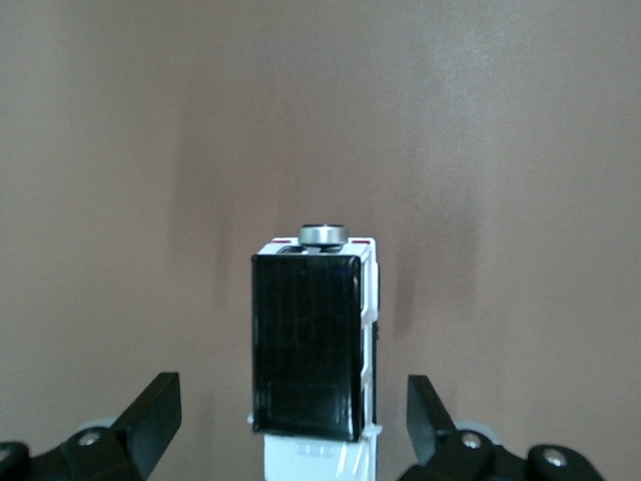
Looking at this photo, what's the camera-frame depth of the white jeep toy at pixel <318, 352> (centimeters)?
about 13.1 cm

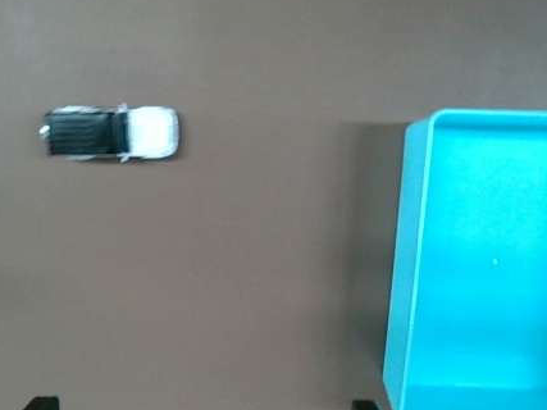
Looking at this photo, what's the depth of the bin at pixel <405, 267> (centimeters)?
about 48.6 cm

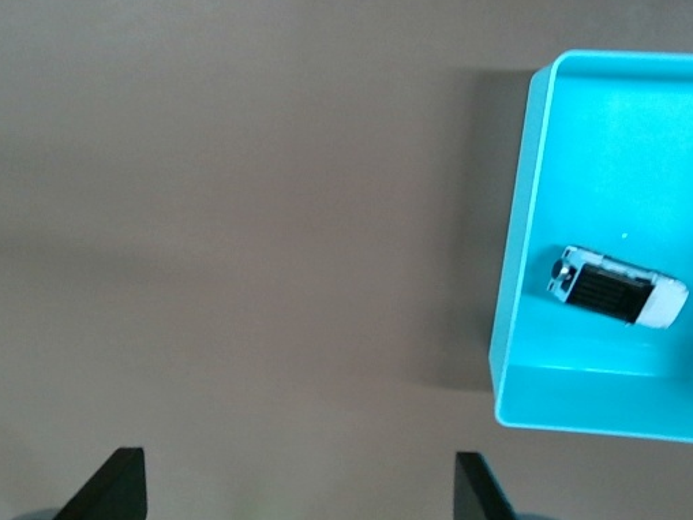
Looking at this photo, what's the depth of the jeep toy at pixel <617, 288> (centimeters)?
about 45.0 cm

